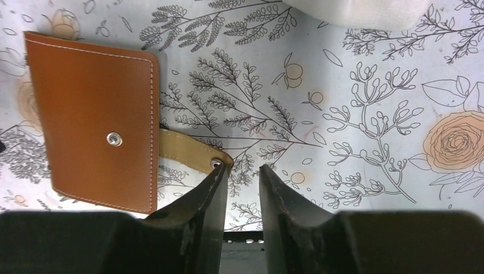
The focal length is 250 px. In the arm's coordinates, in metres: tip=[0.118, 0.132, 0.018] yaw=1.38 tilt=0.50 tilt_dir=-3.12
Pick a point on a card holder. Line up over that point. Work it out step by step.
Card holder: at (96, 81)
Going straight down, the gripper lands at: (245, 158)
Offset right in the image ~ -0.084 m
Offset up in the image ~ 0.052 m
Image right, in the arm's axes = (cos(yaw), sin(yaw)) = (cos(1.38), sin(1.38)) = (0.190, 0.982)
Image up, in the arm's axes = (-sin(yaw), cos(yaw)) = (-0.982, 0.190)
Move = offset right * image right + offset up * image up = -0.084 * (0.190, 0.982) + 0.052 * (-0.982, 0.190) = (-0.067, -0.073) m
Goal = tip + move = (0.118, 0.132) + (-0.067, -0.073) = (0.051, 0.059) m
Length of the move = sqrt((-0.067)**2 + (-0.073)**2) = 0.099 m
Lined up before moving (within 0.02 m)? 0.099 >= 0.02, so no
